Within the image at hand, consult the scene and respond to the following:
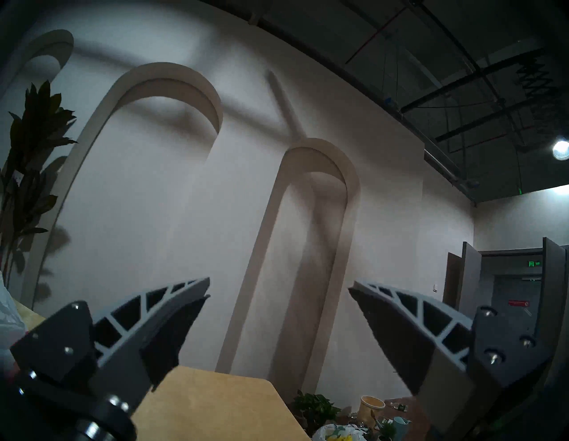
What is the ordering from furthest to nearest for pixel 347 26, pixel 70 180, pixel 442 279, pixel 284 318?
pixel 347 26 → pixel 442 279 → pixel 284 318 → pixel 70 180

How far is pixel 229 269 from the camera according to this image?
138.1 centimetres

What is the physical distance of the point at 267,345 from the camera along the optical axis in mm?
1594

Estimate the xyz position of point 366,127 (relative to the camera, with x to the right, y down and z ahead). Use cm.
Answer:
(87.0, -94.5, 211.6)

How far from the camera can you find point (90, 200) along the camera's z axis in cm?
125.8

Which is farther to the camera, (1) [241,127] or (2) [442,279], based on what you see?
(2) [442,279]

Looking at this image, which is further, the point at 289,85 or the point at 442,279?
the point at 442,279

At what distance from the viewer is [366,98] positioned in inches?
86.58

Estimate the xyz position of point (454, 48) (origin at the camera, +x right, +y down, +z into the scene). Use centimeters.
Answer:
(267.0, -264.5, 251.1)

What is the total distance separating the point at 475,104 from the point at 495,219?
201.2cm

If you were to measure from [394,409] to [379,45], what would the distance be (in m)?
5.00

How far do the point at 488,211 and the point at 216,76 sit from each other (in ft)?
14.68

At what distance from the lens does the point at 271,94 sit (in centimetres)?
169.5

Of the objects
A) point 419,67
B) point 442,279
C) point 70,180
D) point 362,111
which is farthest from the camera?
point 419,67

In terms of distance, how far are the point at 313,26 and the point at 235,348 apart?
4.39 meters

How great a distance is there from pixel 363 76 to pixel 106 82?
4.17 m

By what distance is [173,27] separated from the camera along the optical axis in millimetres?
1418

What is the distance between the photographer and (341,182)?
2.11 m

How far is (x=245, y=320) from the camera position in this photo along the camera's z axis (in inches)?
61.37

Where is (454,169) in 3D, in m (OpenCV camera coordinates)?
(2.655, -0.786, 2.984)

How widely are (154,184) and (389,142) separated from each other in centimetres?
229.1

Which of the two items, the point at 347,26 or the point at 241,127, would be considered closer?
the point at 241,127

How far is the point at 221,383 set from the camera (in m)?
0.40
